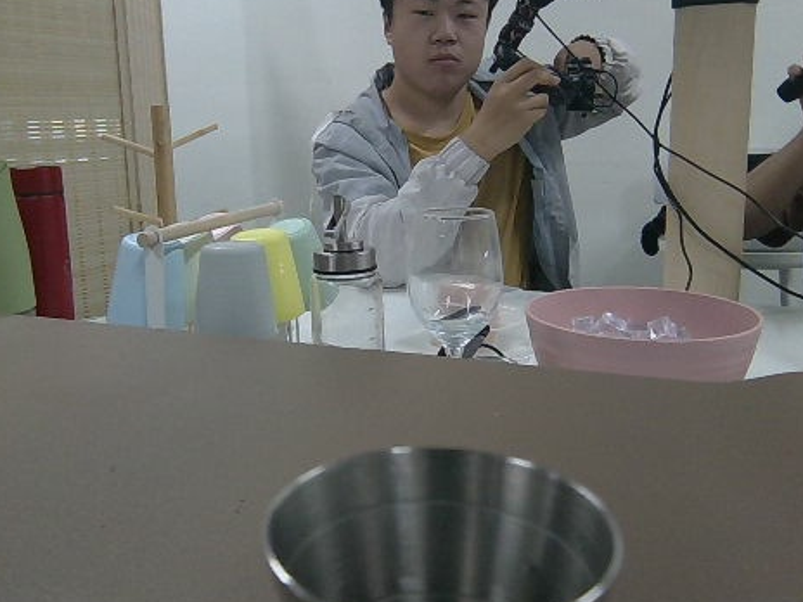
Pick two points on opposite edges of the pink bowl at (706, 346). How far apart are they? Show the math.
Physical size ≈ 17.7 cm
Edges: (527, 322), (757, 340)
Apparent size = sqrt((757 - 527)^2 + (340 - 322)^2) = 231 px
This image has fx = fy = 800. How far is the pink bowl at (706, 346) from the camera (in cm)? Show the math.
Depth = focal length * physical size / apparent size = 800 * 17.7 / 231 = 61.3 cm
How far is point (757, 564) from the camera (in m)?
0.300
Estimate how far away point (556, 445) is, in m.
0.411
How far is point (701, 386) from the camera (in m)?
0.488
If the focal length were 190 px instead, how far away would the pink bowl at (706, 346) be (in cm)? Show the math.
Depth = focal length * physical size / apparent size = 190 * 17.7 / 231 = 14.6 cm
